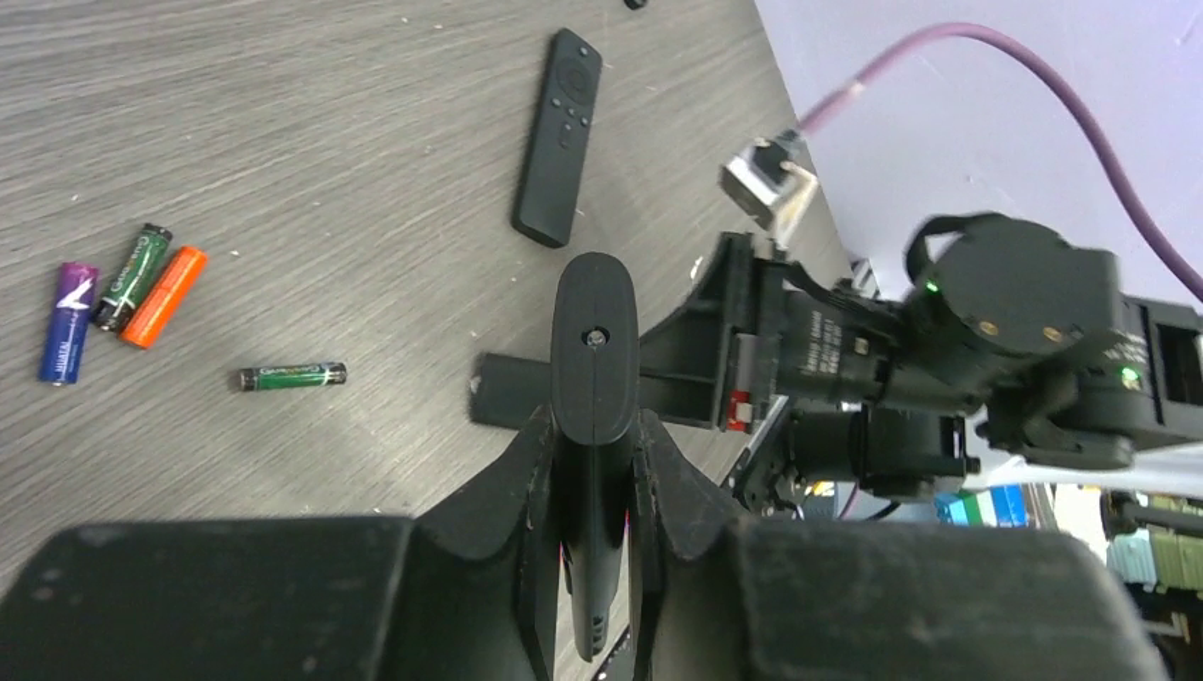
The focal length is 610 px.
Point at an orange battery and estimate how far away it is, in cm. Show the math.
Pixel: (182, 273)
Edges: (133, 343), (197, 248)
Size in pixels = √((197 − 133)² + (343 − 248)²) = 115 px
Physical size ≈ 4.3 cm
Distance = focal length × physical size / size in pixels = 610 × 4.3 / 115 = 22.8 cm
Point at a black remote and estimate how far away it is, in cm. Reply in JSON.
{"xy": [549, 187], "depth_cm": 38.0}
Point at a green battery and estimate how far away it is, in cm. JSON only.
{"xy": [328, 372], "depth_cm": 27.2}
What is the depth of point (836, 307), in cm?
30.2
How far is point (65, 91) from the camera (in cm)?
22.6
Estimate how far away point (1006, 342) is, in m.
0.225
